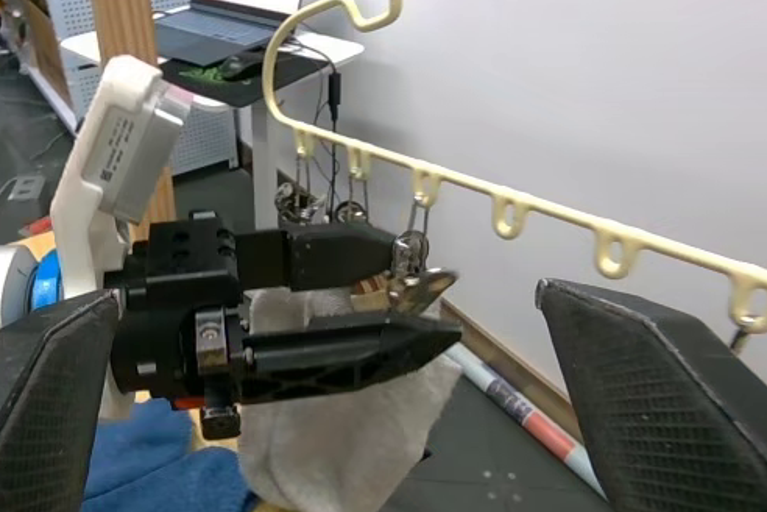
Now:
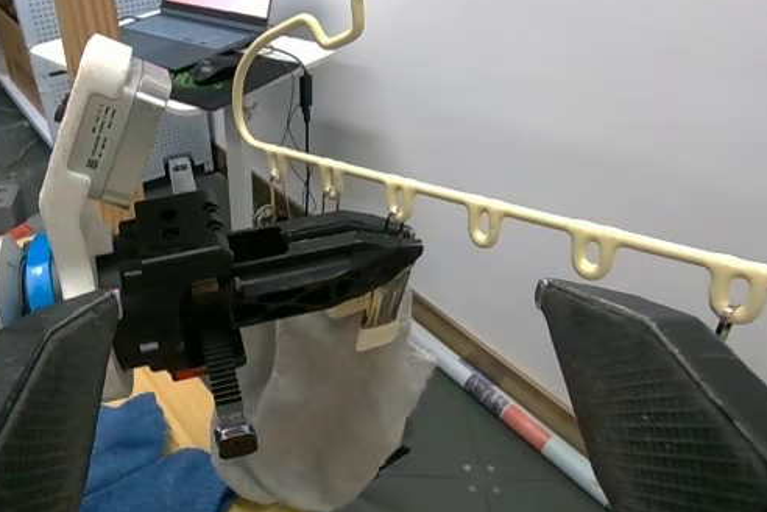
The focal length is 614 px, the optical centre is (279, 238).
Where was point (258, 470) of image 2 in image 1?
[279, 475]
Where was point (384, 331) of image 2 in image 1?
moved
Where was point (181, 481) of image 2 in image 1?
[205, 480]
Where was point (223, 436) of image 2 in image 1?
moved
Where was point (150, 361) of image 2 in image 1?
moved
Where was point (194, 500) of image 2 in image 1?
[218, 499]
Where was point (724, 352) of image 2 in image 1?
on the gripper
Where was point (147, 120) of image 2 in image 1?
moved
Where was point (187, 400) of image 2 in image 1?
hidden
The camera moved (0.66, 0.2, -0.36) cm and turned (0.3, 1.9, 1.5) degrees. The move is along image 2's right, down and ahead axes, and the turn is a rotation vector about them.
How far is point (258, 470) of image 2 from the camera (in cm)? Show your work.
Same point in image 1: (279, 475)
Lens distortion: small
Without the rotation = (279, 475) rotated by (-0.3, -1.9, -1.5) degrees = (265, 479)
Parallax in y = 479 - 470 = 9 px, too small to triangulate
Depth ≈ 34.4 cm
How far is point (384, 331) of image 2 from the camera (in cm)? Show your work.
Same point in image 1: it moved, so can't triangulate
Depth ≈ 25.6 cm
